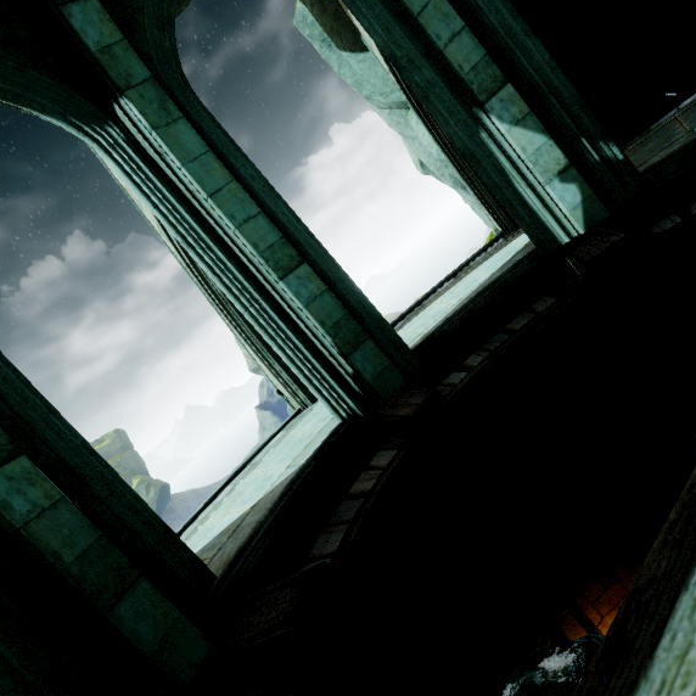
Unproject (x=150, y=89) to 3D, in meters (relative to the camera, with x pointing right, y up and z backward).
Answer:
(-2.20, 2.86, -4.27)

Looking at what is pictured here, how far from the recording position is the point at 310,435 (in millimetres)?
5947

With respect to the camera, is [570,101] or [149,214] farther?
[149,214]

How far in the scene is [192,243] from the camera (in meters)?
4.70

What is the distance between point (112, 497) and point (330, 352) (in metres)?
2.60

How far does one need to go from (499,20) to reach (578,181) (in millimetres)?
2025

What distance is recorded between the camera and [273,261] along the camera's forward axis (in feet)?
14.9

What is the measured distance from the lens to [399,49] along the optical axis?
4.75m

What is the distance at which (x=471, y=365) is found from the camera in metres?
5.20

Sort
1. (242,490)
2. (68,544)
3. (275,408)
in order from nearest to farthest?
1. (68,544)
2. (242,490)
3. (275,408)

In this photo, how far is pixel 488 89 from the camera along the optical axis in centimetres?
449

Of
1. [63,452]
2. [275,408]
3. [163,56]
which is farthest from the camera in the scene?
[275,408]

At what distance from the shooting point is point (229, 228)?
177 inches

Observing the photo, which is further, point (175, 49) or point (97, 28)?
point (175, 49)

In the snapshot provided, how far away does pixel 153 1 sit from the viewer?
180 inches

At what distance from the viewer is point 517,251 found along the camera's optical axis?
6274mm

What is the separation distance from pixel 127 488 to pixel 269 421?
64.7 meters

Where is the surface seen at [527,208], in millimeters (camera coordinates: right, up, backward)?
(2280, 1759, -4969)

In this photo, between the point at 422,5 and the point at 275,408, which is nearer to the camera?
the point at 422,5

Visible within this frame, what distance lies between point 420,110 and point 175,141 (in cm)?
464

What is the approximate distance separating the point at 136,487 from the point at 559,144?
233ft

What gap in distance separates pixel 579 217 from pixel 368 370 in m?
3.13

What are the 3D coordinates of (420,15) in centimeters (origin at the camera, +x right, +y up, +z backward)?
(82, 377, -441)
